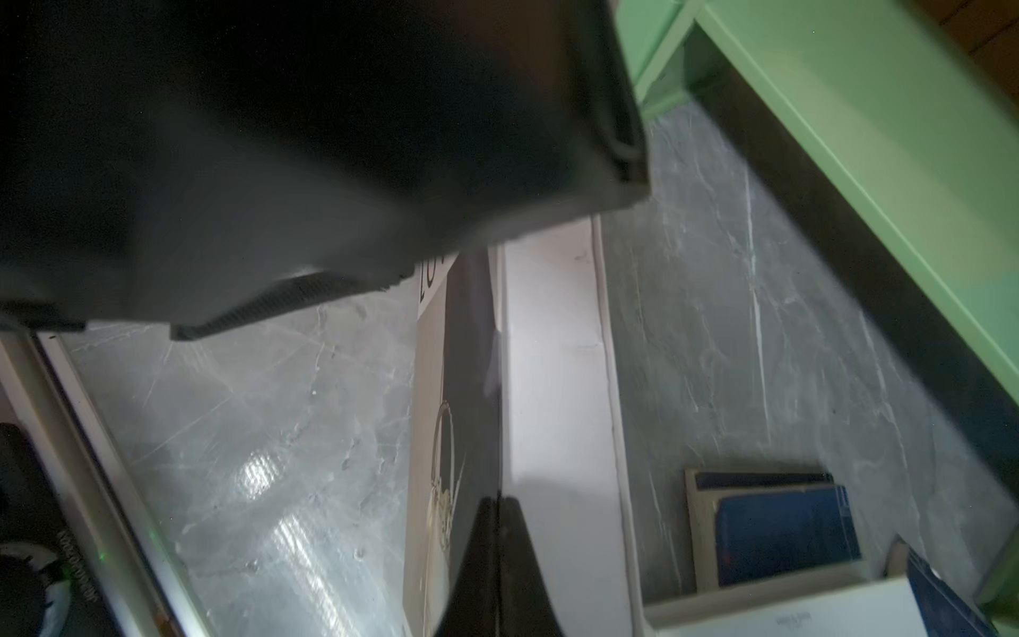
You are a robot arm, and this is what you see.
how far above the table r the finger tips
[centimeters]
17.9 cm
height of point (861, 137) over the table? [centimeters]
12.6 cm
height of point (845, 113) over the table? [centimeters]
12.6 cm
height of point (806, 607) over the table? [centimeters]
5.6 cm
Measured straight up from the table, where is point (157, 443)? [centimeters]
0.0 cm
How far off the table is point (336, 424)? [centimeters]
0.0 cm
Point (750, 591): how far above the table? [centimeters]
3.2 cm
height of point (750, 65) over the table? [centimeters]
12.2 cm
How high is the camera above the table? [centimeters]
28.3 cm
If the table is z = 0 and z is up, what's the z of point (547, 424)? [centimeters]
18.7 cm
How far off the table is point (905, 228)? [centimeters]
12.6 cm
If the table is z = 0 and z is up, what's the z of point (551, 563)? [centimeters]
18.8 cm
